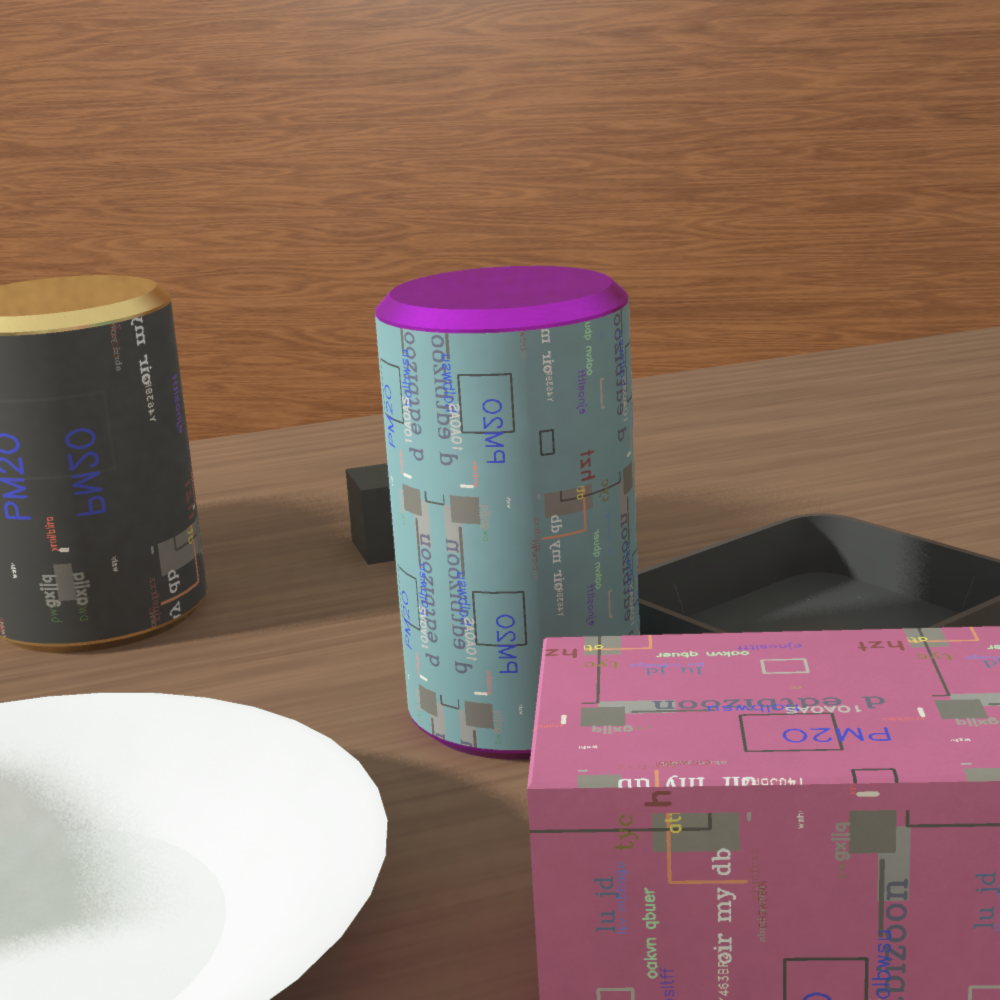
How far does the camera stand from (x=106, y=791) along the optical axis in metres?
0.402

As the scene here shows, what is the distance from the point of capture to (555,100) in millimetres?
2936

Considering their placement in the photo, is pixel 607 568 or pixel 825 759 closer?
pixel 825 759

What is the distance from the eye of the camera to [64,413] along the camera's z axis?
18.98 inches

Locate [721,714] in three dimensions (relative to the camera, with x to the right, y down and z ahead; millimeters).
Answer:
(42, 41, 301)

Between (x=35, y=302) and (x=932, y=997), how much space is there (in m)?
0.341

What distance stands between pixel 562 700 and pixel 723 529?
11.20 inches

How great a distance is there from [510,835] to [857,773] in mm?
130

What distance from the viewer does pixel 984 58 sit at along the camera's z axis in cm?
273.4

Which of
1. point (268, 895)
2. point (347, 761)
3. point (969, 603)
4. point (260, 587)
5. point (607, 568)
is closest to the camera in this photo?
point (268, 895)

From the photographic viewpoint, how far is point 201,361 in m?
3.285

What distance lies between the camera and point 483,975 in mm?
333

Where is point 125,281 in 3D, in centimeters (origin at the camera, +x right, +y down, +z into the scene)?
(-12.3, -7.2, 52.2)

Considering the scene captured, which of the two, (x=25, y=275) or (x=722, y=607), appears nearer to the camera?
(x=722, y=607)

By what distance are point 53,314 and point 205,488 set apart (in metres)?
0.200

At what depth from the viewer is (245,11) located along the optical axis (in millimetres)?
3024

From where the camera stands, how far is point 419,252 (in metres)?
3.094
